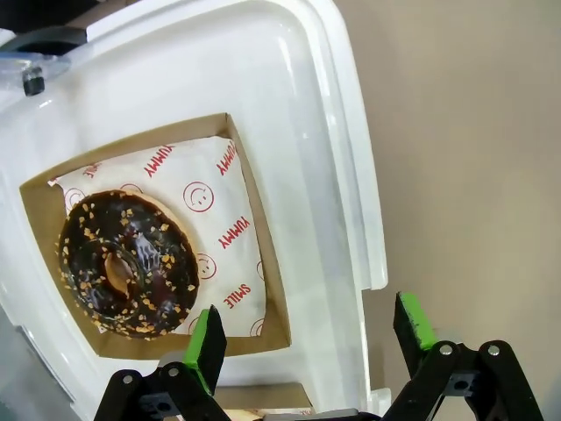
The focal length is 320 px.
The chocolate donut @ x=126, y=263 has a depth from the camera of 166 mm.
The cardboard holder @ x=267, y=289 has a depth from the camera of 193 mm.
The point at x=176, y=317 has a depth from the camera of 167 mm.
